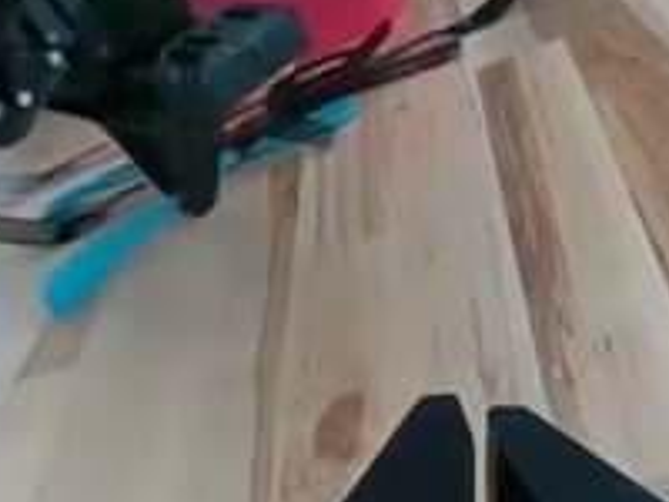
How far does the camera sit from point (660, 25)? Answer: Maybe 18.7 in.
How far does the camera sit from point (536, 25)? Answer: Maybe 20.8 in.
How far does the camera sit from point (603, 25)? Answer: Maybe 19.5 in.
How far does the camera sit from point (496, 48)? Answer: Maybe 20.6 in.
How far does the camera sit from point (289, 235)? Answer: Maybe 18.1 in.
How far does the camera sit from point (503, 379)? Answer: Maybe 12.9 in.
